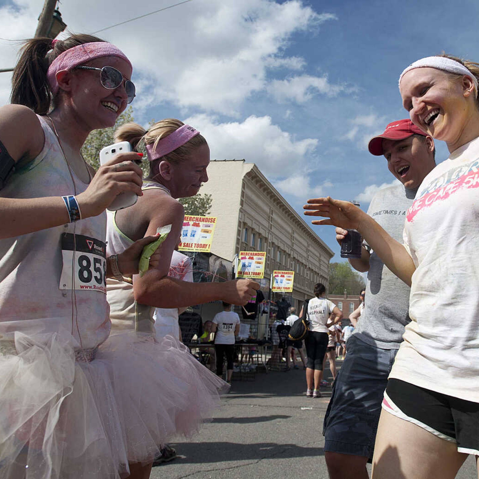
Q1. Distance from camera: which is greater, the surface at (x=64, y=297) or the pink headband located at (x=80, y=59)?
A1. the pink headband located at (x=80, y=59)

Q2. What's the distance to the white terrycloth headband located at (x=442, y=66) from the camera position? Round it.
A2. approximately 1.30 meters

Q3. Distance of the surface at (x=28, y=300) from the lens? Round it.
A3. approximately 0.95 meters

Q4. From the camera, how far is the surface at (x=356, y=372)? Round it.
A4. approximately 1.61 meters

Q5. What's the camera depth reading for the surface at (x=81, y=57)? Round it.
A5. approximately 1.15 meters

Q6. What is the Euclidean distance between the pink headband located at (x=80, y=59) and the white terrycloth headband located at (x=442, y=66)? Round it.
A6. approximately 0.78 meters

